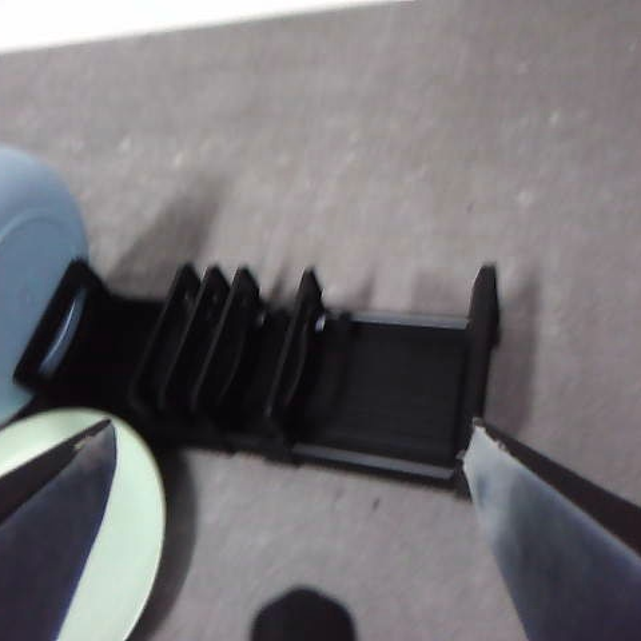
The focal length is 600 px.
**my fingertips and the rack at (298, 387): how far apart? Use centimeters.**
Roughly 26.8 centimeters.

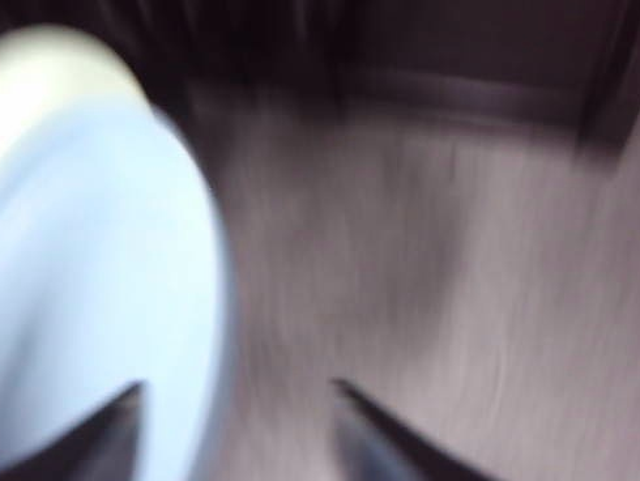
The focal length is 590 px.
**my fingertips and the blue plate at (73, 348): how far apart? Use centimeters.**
Roughly 12.0 centimeters.

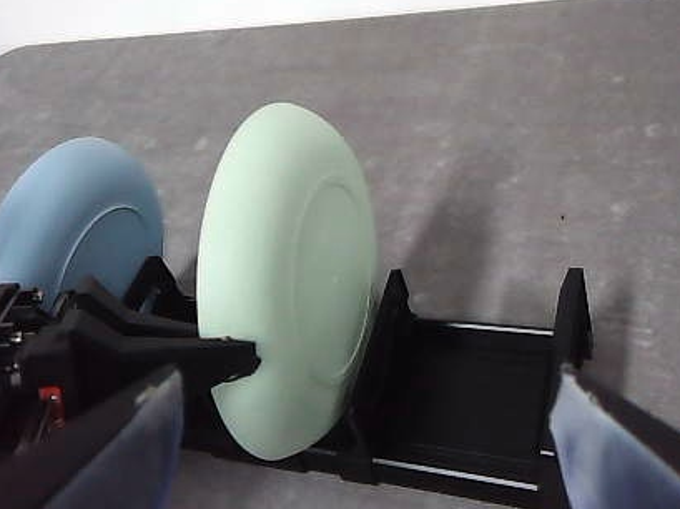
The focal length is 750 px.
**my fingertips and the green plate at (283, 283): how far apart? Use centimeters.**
Roughly 22.2 centimeters.

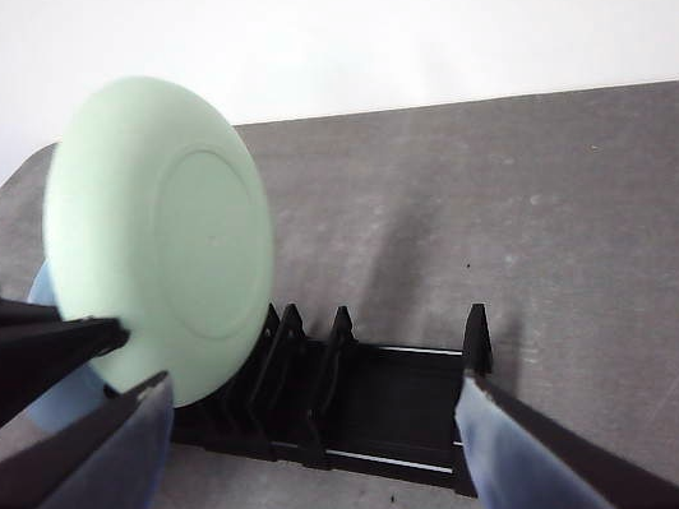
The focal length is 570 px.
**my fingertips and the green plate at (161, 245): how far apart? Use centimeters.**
Roughly 22.5 centimeters.

